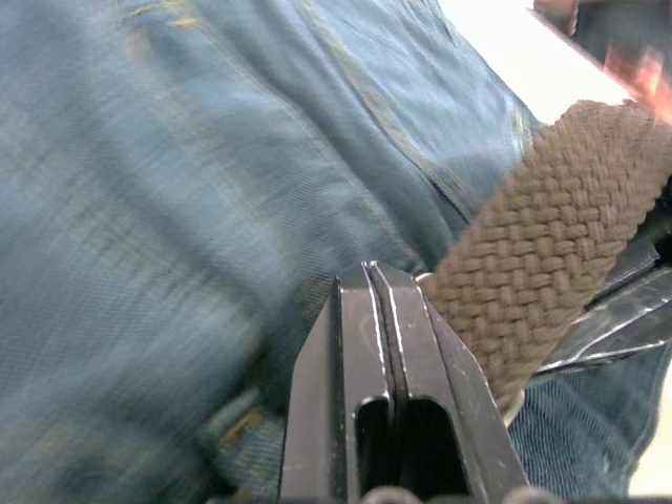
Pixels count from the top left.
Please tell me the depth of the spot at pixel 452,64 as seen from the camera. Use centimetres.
27.9 cm
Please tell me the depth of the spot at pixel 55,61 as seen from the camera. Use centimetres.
10.5 cm
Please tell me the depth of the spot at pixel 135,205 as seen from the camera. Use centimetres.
9.2 cm
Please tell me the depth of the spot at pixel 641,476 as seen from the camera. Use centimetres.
14.2 cm
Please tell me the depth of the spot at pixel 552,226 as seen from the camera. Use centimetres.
9.5 cm
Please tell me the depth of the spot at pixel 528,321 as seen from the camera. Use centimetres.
8.5 cm
